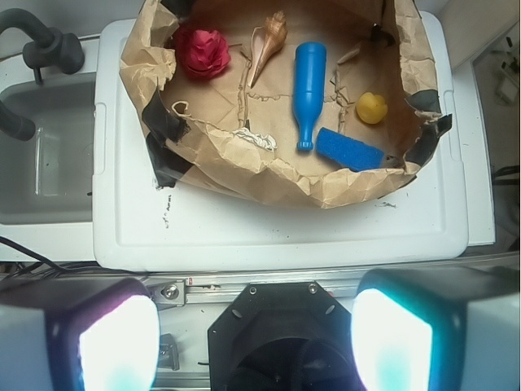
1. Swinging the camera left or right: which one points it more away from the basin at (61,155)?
right
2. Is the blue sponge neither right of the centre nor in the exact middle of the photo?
no
